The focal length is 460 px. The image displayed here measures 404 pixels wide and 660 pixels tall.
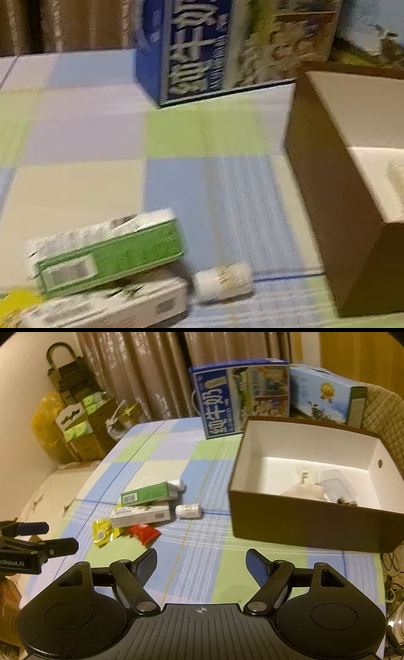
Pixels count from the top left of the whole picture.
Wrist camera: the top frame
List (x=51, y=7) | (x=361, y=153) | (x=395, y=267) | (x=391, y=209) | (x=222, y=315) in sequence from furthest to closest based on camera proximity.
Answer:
1. (x=51, y=7)
2. (x=361, y=153)
3. (x=391, y=209)
4. (x=222, y=315)
5. (x=395, y=267)

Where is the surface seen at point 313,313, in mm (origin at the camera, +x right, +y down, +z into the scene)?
(98, 129, 374)

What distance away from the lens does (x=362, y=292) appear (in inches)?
13.67

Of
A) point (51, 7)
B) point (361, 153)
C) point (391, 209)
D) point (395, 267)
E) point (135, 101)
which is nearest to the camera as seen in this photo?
point (395, 267)

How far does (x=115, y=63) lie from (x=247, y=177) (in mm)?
314

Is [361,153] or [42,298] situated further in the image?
[361,153]

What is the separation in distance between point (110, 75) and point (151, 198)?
0.27 meters

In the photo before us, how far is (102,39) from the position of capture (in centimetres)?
162.0

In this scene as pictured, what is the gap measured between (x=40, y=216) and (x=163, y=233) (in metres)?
0.16

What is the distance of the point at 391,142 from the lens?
566mm

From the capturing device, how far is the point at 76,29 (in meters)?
1.57

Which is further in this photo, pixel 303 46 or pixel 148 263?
pixel 303 46

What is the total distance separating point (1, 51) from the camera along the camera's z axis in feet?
5.12

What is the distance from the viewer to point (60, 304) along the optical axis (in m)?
0.32

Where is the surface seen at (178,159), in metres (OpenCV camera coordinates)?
(-0.027, -0.006, 0.523)

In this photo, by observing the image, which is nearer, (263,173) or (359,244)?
(359,244)

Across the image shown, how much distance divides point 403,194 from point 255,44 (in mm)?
279

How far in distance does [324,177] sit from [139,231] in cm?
18.0

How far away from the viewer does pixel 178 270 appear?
1.314 ft

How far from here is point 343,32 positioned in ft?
2.26

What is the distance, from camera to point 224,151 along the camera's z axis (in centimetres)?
54.1

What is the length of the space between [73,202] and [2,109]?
0.731ft

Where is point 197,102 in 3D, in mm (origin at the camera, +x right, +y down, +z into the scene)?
(-6, -84, 618)
